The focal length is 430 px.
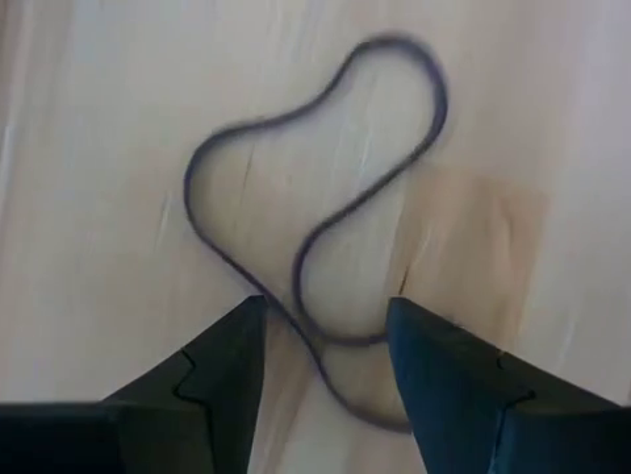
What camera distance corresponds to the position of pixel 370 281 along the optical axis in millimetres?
93

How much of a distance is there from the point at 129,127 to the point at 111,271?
0.028 m

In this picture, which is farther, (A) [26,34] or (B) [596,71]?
(B) [596,71]

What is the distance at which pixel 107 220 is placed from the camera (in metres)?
0.079

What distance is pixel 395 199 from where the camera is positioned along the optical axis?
0.302 feet

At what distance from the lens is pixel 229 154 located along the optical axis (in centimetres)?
8.3

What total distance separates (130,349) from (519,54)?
0.103 meters

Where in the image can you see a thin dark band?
(308, 245)

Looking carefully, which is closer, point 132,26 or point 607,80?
point 132,26

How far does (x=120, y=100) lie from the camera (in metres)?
0.077

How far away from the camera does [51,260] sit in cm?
7.8

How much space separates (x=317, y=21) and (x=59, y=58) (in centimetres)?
4.9

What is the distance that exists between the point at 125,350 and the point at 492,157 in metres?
0.088

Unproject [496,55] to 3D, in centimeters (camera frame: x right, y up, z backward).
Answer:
(3.8, 3.9, -9.3)

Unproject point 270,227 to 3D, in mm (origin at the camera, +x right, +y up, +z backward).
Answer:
(-9, 2, -87)

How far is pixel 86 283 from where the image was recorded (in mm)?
80

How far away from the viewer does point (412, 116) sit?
0.091 m
